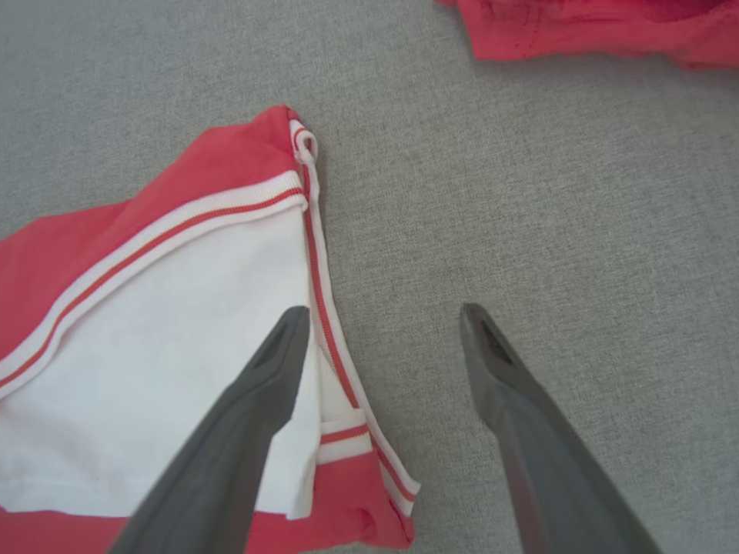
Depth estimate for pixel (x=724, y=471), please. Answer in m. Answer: Depth: 0.123 metres.
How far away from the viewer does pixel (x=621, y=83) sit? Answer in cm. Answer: Estimated at 15.6 centimetres.
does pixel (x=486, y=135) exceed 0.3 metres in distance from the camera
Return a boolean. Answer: False
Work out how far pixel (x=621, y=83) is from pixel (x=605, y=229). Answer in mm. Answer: Estimated: 65 millimetres.
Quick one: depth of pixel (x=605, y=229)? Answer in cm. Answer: I'd estimate 14.5 centimetres.
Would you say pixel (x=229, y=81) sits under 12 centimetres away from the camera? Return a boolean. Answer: False
